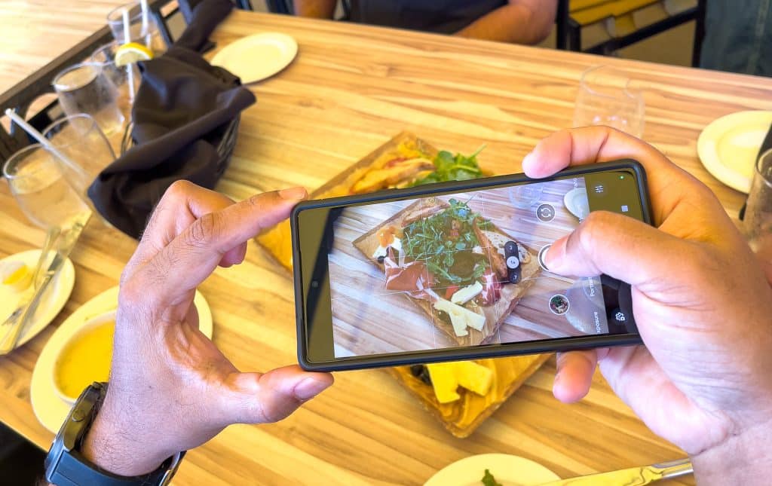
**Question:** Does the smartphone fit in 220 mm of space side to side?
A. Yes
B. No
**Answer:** A

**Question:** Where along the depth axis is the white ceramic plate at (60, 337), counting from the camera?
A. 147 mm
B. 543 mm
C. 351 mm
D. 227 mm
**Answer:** B

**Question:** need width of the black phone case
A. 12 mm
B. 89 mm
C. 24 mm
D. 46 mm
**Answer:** B

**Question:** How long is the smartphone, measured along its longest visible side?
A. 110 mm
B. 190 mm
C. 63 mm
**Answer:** B

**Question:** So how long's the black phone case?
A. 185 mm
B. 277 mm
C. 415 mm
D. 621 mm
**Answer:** A

